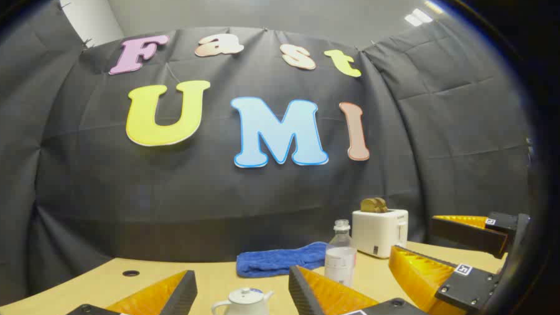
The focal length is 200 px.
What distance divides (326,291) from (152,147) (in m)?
0.743

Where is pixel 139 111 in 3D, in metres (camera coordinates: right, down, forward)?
(-0.550, -0.241, 0.647)

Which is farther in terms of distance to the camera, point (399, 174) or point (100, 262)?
point (399, 174)

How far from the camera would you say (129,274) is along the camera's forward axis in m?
0.375

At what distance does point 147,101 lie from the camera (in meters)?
0.677

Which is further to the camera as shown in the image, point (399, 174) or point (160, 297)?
point (399, 174)

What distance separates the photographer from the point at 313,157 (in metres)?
0.795

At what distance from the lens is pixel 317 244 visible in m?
0.704

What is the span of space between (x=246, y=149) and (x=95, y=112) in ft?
2.342

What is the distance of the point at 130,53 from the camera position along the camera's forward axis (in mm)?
750

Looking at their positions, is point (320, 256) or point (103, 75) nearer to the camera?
point (320, 256)

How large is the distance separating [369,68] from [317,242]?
1.211m

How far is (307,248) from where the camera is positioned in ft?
2.229

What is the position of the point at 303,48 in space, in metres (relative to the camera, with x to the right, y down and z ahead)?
(0.179, -0.760, 1.046)

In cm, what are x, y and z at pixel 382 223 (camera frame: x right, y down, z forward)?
(34.8, 22.0, 55.7)

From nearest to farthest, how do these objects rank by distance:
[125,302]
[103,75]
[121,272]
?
[125,302]
[121,272]
[103,75]

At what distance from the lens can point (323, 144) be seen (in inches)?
32.80

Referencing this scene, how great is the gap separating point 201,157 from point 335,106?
26.55 inches

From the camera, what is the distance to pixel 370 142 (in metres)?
0.919

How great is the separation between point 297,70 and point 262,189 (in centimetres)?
72.3

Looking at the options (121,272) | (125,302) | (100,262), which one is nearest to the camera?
(125,302)

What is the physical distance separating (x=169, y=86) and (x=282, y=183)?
0.690 m

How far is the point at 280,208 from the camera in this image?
2.331 feet
